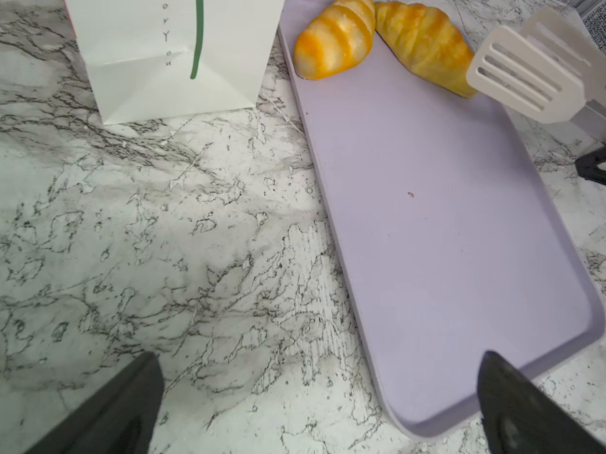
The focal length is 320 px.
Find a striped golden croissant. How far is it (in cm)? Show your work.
Location: (337, 38)
Endpoints: (316, 17), (359, 63)
Size in the image = sqrt((359 - 316)**2 + (63 - 17)**2) = 63 px
True size ~ 5.5 cm
Distance = focal length * true size / size in the image = 320 * 5.5 / 63 = 27.9 cm
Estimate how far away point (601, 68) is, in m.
0.28
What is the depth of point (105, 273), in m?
0.19
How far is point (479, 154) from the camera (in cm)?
35.4
